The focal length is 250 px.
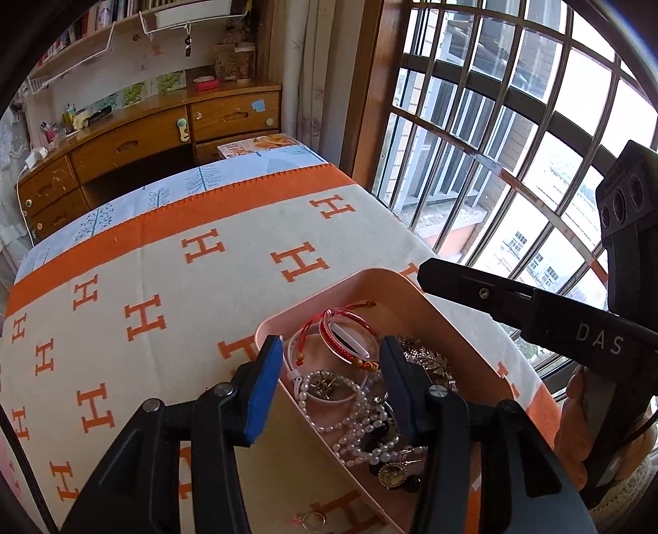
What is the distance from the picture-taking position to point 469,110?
1.474ft

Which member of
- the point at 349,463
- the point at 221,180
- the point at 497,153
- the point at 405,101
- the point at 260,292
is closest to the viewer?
the point at 349,463

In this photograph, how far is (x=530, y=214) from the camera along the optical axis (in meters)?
0.41

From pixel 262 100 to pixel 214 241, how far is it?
29.88 inches

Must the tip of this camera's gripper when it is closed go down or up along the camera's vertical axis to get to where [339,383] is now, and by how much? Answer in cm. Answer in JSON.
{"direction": "down", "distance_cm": 4.1}

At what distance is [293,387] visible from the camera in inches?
6.50

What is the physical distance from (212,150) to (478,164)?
34.12 inches

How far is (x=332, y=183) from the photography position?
0.37 metres

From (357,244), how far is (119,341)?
280mm

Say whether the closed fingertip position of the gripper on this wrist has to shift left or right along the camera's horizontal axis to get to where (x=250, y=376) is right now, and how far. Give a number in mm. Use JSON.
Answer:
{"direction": "left", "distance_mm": 29}

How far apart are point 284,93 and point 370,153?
1.281 feet

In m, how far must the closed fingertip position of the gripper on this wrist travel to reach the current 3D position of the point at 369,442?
0.09

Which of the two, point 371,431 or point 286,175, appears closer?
point 371,431

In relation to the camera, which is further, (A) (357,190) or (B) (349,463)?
(A) (357,190)

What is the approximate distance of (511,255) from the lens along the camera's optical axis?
48.9 cm

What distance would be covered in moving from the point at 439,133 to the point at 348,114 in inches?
12.97

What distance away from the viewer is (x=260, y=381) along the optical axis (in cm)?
8.5

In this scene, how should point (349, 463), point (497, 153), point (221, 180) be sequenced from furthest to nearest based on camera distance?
point (497, 153)
point (221, 180)
point (349, 463)

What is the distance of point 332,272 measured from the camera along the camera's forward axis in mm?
259

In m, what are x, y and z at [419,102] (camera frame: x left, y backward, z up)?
(-0.260, -0.555, 0.502)

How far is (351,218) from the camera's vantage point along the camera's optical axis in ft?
1.04

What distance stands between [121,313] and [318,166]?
364 mm

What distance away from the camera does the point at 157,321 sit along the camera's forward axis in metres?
0.20

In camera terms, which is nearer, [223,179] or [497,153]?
[223,179]

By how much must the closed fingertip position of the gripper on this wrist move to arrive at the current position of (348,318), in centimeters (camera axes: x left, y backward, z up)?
(-1.8, -8.4, 0.1)

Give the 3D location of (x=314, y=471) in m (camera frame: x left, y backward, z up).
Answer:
(0.009, -0.142, -0.138)

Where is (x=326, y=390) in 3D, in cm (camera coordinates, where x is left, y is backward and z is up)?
(0.1, -16.8, -8.0)
